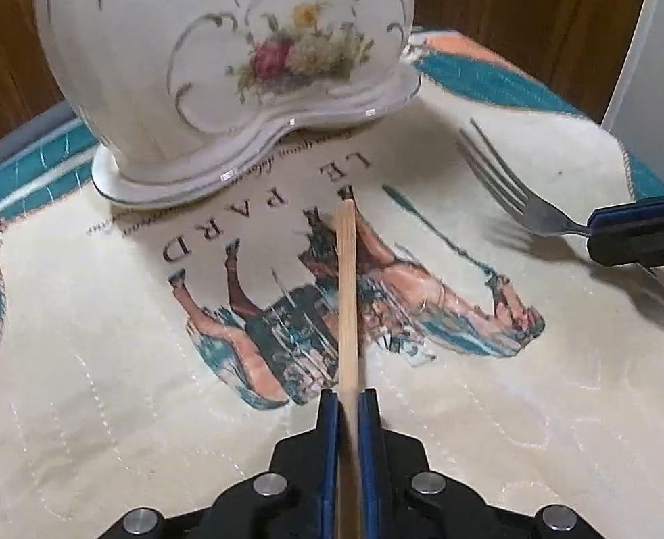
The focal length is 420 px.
1. If I drew a straight line from pixel (207, 405) to the wooden chopstick at (347, 300), how long would it be? Tell me briefly.
Close to 6.2 cm.
2. Please report the distance between the lens and pixel (207, 405). Tell me briefly.
The camera is 13.3 cm from pixel (207, 405).
3. How far is it from pixel (582, 371) over to pixel (398, 363)? Tell me briefly.
Somewhere around 7.1 cm.
4. How far is the metal fork at (504, 186) from the white ceramic utensil holder at (222, 44)? Tell me briefly.
Best guess: 14.4 cm.
5. what is distance of pixel (37, 494) to the camera
Tell me briefly.
10.8 cm from the camera.
6. The metal fork at (504, 186) is it farther from camera than the printed cloth at (80, 375)? (Y/N)
Y
